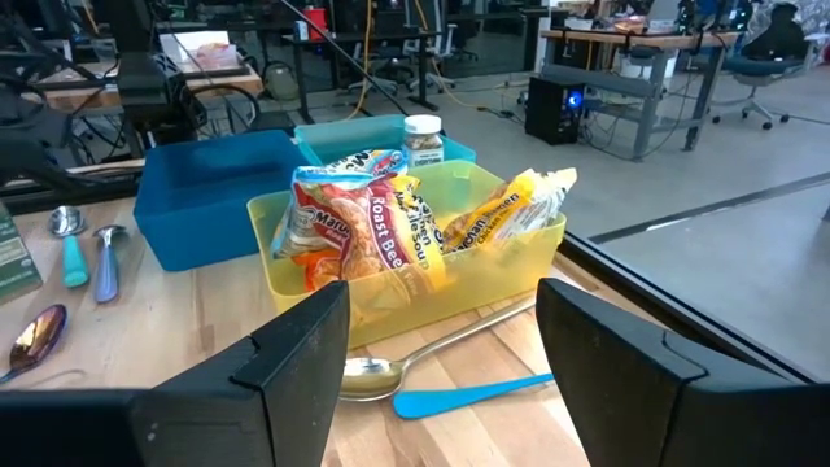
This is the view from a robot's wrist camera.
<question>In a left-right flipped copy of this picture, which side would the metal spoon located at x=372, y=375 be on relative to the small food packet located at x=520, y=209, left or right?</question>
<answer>Right.</answer>
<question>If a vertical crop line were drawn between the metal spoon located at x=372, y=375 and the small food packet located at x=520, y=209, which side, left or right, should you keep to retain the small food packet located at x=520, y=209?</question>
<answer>Right.</answer>
